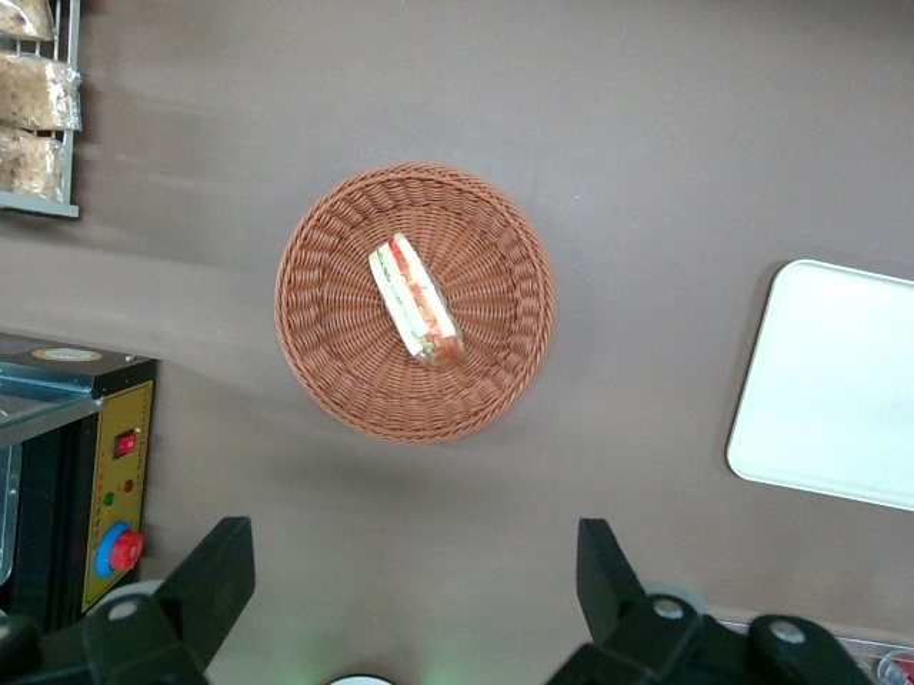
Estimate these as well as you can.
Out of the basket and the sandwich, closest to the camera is the sandwich.
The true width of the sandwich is 5 cm.
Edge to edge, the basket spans 29 cm.
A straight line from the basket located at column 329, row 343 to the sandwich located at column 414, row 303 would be 14 cm long.
